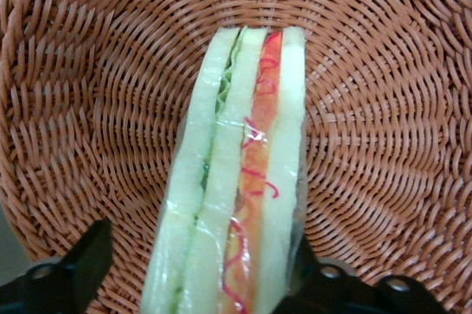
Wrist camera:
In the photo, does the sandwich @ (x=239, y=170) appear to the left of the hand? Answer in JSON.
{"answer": false}
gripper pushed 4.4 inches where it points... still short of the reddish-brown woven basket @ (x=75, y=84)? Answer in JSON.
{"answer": false}
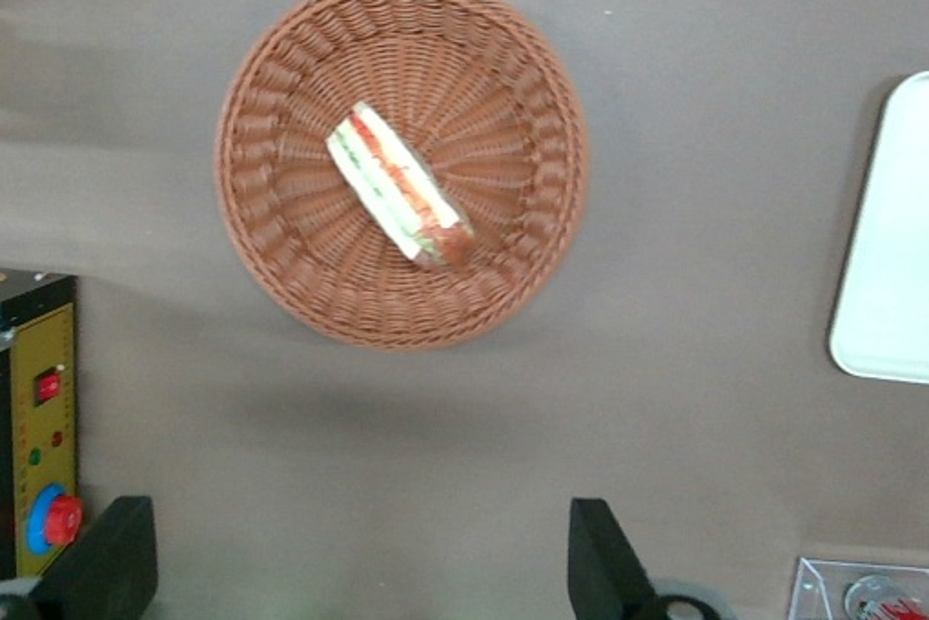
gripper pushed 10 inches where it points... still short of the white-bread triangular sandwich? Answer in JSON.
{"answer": true}
